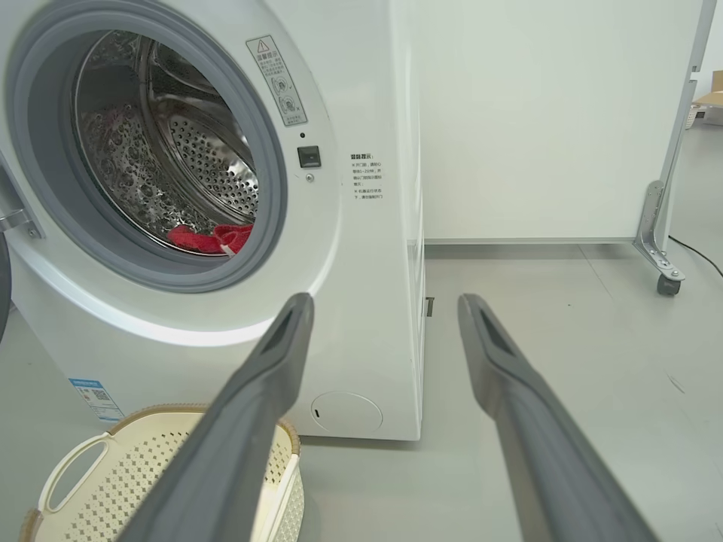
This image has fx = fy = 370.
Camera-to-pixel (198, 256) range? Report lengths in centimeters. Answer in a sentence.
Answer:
That's 53.2 cm.
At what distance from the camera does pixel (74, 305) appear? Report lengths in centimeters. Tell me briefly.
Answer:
48.9 cm or so.
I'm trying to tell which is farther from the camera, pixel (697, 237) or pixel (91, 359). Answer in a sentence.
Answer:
It's pixel (697, 237).
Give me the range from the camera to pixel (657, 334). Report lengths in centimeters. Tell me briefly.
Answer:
Maybe 72.7 cm.
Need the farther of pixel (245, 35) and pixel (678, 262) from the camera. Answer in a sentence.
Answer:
Pixel (678, 262) is more distant.
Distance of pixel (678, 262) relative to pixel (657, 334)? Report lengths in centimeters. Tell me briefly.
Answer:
roughly 35.3 cm
